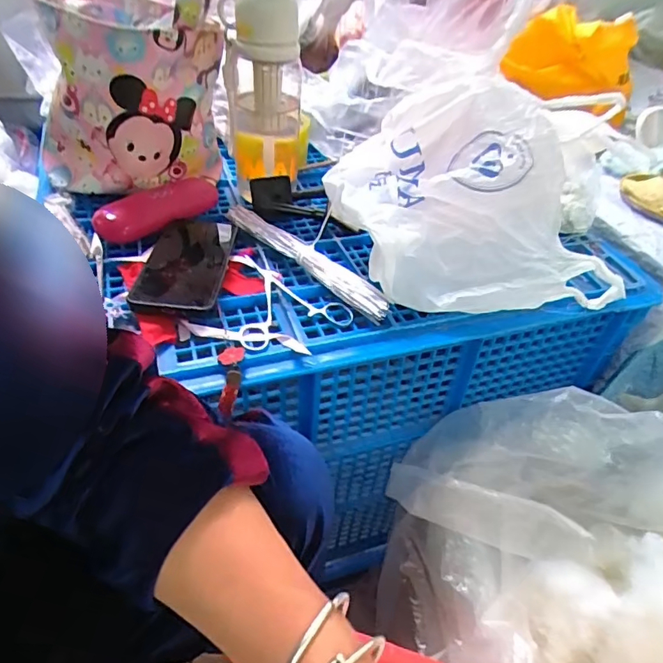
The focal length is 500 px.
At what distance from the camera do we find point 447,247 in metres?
0.511

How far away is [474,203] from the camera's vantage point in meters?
0.480

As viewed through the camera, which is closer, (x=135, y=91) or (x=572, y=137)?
(x=135, y=91)

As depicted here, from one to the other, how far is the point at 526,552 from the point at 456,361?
7.90 inches

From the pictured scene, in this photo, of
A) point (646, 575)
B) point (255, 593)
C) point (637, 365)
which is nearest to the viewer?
point (255, 593)

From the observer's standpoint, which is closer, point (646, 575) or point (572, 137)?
point (646, 575)

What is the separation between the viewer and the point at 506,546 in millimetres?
498

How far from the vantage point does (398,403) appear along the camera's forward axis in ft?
1.794

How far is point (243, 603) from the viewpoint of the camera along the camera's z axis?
0.798ft

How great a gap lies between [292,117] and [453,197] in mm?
269

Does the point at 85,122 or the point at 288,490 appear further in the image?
the point at 85,122

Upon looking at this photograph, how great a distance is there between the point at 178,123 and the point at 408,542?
1.727 feet

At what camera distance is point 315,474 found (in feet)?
1.206

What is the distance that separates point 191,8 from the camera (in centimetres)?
50.0

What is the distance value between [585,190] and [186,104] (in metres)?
0.492

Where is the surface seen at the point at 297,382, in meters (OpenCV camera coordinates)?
(-0.032, 0.048, 0.472)

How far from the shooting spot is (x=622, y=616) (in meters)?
0.450

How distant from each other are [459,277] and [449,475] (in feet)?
0.643

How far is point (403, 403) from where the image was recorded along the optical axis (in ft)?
1.803

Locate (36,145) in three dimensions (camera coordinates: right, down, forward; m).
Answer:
(-0.574, -0.360, 0.977)

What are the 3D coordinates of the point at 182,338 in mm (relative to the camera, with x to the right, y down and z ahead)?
(-136, 6, 460)

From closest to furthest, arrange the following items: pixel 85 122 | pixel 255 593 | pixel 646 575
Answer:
pixel 255 593 < pixel 646 575 < pixel 85 122

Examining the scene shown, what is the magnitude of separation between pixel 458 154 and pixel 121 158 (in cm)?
36.3
